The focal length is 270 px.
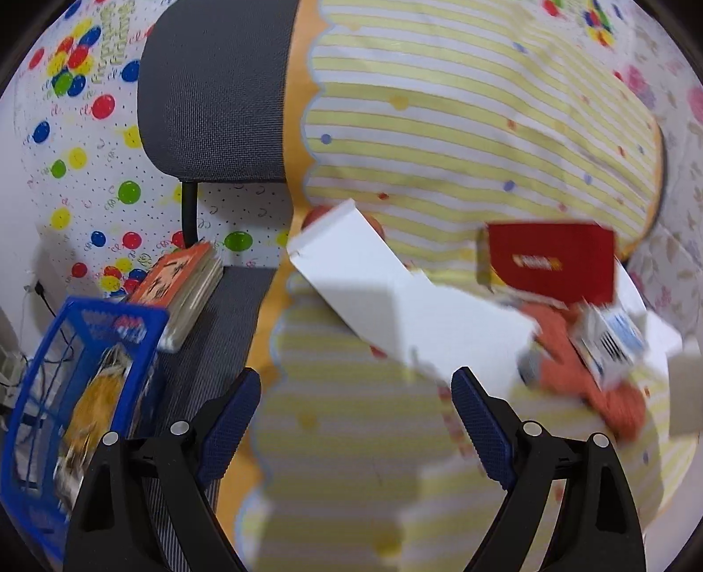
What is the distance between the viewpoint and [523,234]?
8.86 inches

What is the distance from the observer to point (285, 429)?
0.15 m

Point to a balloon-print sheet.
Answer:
(87,128)

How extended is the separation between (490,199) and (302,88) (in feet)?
0.70

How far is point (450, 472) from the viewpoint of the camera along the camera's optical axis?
12.4 centimetres

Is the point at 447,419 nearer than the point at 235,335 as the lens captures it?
Yes

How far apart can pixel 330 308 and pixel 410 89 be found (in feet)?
0.67

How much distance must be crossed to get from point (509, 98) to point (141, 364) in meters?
0.35

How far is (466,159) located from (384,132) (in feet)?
0.27

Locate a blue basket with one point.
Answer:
[68,386]

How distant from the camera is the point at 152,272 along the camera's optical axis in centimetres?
21.9

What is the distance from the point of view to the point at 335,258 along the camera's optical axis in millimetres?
212

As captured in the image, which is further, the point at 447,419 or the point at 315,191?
the point at 315,191

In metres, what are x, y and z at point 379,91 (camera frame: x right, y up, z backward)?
(0.023, 0.168, -0.191)

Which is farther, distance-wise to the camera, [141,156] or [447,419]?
[141,156]

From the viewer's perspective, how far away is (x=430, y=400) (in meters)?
0.16

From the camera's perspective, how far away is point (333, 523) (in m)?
0.10

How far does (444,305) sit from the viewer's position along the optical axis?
214 mm

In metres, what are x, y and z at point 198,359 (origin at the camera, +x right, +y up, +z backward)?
(-0.116, -0.054, -0.178)
